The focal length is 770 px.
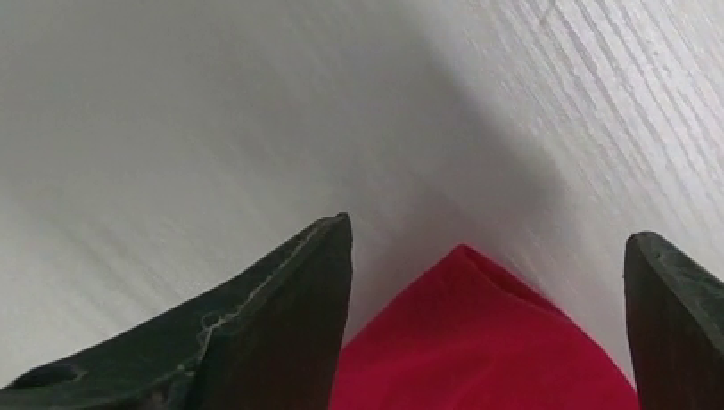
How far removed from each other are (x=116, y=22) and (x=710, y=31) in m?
0.122

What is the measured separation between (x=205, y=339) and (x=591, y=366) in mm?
116

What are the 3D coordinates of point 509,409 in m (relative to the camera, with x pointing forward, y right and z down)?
(0.186, 0.036, 0.049)

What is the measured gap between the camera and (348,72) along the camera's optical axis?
159mm

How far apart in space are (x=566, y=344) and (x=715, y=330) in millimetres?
94

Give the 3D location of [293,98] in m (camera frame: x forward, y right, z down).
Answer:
(0.161, -0.013, -0.022)

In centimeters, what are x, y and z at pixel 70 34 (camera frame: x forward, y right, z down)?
(15.6, -5.4, -3.3)

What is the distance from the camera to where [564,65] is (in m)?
0.159

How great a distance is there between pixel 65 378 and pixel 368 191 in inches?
3.65

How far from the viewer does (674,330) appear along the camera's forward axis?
0.334 feet

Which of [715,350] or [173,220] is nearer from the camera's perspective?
[715,350]

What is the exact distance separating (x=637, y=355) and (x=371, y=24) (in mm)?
82

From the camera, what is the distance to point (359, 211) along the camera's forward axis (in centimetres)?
16.9

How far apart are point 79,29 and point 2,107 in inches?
0.85

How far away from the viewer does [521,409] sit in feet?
0.609

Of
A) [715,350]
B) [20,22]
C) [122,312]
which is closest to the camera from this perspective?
[715,350]

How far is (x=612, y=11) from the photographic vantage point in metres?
0.155

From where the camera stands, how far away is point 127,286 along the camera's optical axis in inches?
6.85

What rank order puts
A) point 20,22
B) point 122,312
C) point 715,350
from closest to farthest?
point 715,350 < point 20,22 < point 122,312

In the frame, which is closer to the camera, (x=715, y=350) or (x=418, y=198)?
(x=715, y=350)

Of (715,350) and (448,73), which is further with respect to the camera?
(448,73)

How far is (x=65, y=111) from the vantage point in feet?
0.530

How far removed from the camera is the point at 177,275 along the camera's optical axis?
17.3cm
